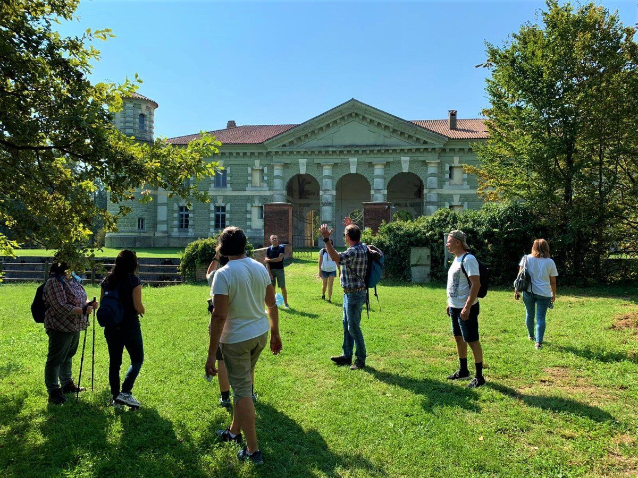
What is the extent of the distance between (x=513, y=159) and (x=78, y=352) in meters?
16.2

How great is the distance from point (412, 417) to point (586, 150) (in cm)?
1467

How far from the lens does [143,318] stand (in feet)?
31.2

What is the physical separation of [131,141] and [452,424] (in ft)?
17.0

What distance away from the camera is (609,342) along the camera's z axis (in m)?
7.27

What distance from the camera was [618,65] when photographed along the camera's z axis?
14062mm

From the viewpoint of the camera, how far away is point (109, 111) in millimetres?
4879

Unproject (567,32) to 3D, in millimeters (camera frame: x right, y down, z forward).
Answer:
(9009, -7502, 14852)

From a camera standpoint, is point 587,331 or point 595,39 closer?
point 587,331

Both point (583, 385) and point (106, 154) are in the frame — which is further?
point (583, 385)

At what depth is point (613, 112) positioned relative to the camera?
1412 centimetres

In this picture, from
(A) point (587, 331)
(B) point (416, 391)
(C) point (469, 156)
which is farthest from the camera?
(C) point (469, 156)

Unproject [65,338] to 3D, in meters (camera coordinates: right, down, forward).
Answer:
(-3.03, 1.19, 4.89)

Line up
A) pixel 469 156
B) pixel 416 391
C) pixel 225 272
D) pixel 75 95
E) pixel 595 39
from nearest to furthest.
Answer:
pixel 225 272, pixel 75 95, pixel 416 391, pixel 595 39, pixel 469 156

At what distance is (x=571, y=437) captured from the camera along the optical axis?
4090 millimetres

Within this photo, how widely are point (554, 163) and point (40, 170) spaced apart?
16.3 m

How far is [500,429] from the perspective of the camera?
4270mm

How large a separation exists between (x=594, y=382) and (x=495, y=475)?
9.70 ft

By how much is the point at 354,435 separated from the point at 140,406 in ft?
8.23

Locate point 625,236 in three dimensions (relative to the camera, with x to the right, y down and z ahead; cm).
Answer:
(1119, -11, 1492)

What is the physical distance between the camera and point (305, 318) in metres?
9.34

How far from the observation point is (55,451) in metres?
3.90
